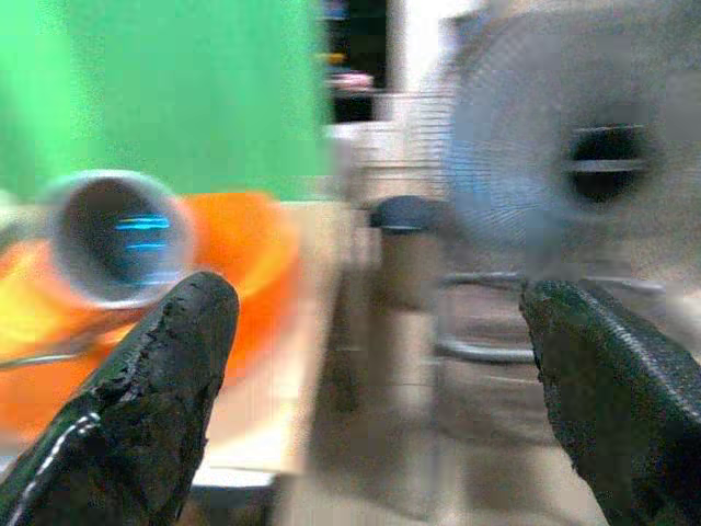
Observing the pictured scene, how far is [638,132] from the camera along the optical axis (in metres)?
0.532

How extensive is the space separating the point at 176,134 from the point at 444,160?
35.7cm

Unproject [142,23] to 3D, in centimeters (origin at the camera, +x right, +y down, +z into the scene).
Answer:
(-20.4, -23.0, 43.1)

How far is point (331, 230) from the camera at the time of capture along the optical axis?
44.2 centimetres

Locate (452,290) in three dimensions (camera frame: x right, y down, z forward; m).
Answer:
(0.185, 0.059, 0.815)

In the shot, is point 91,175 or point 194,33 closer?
point 91,175

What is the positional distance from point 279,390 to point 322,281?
0.118 metres

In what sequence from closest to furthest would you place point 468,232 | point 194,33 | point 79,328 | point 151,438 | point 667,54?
point 151,438, point 79,328, point 194,33, point 667,54, point 468,232

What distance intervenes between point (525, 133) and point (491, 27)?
0.452 ft

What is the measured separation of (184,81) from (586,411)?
481 mm

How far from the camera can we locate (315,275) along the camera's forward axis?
1.218ft

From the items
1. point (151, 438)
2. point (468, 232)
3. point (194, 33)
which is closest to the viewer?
point (151, 438)

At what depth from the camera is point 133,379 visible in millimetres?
61

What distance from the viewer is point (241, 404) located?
25.7cm

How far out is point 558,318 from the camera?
3.25 inches

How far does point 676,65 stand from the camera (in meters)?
0.518

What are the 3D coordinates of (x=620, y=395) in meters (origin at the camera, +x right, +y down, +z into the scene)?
(0.040, 0.020, 0.066)

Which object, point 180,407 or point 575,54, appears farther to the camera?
point 575,54

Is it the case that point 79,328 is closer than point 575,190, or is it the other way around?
point 79,328

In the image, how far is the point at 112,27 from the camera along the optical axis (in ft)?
1.429

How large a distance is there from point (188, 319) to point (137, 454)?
0.022 meters

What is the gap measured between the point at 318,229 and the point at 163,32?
0.805 ft

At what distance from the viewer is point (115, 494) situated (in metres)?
0.058
